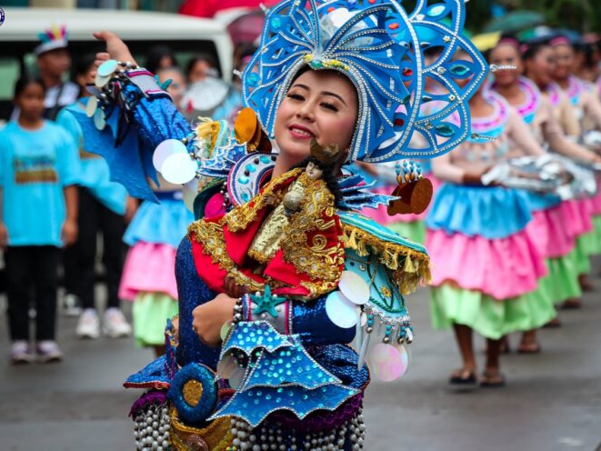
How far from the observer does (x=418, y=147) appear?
5.98 meters

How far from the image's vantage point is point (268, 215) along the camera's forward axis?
17.8ft

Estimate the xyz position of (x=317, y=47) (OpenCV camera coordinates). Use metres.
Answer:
(0.04, -0.46, 5.64)

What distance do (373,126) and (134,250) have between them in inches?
272

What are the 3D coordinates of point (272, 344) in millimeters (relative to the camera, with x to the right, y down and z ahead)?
(-67, 283, 5201)

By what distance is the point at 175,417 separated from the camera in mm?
5714

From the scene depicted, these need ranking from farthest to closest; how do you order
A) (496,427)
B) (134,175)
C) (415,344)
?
1. (415,344)
2. (496,427)
3. (134,175)

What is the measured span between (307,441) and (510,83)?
8566 millimetres

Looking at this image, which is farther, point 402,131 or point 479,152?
point 479,152

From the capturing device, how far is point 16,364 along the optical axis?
48.4 feet

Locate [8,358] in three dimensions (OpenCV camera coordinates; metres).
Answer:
(-2.03, 0.93, 15.16)

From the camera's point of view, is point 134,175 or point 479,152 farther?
point 479,152

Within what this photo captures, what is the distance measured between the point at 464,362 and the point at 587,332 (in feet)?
11.3

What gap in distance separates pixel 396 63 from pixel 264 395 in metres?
0.94

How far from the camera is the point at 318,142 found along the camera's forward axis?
18.0ft

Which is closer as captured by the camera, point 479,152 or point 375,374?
point 375,374

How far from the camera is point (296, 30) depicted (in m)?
5.82

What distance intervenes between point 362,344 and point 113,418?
654cm

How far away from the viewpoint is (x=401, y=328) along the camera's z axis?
5.52 meters

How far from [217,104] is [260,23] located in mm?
12516

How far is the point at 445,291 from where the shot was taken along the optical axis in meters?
12.5

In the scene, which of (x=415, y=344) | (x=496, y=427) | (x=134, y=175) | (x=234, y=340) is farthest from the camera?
(x=415, y=344)

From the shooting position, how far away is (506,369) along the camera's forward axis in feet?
44.9
